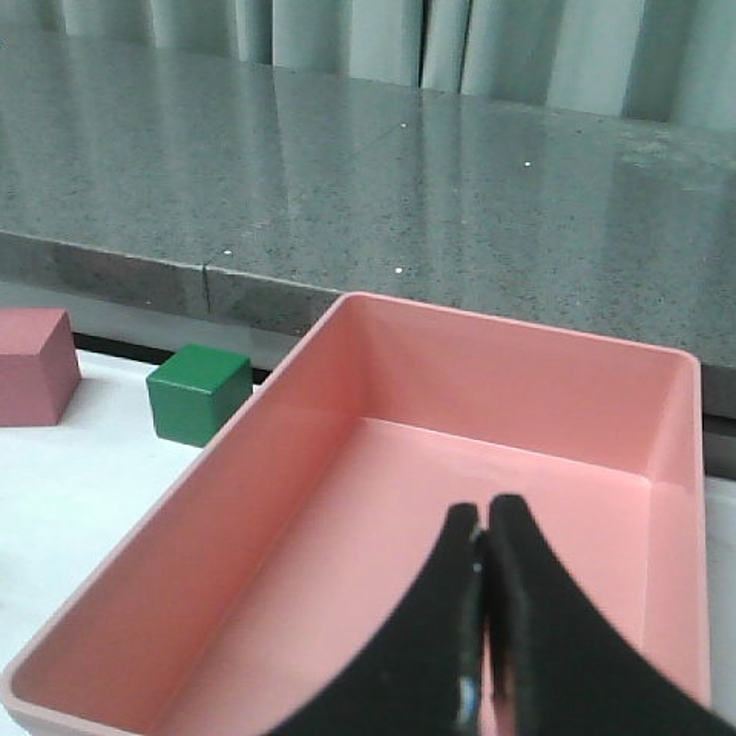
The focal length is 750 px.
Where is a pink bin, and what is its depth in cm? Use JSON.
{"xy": [405, 410], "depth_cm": 54.5}
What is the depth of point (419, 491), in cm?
49.2
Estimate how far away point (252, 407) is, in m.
0.396
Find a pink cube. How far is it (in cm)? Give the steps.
Location: (37, 374)
Opposite edges: (37, 308), (37, 425)
Span in the image = 425 - 308 = 117 px
Real span ≈ 8.1 cm
Distance = focal length * real span / span in the image = 750 * 8.1 / 117 = 51.9 cm
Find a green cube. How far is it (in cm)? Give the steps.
Location: (198, 390)
Opposite edges: (156, 430), (233, 353)
Span in the image = sqrt((233 - 156)^2 + (430 - 353)^2) = 109 px
Real span ≈ 7.2 cm
Distance = focal length * real span / span in the image = 750 * 7.2 / 109 = 49.5 cm
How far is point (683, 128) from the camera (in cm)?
104.0
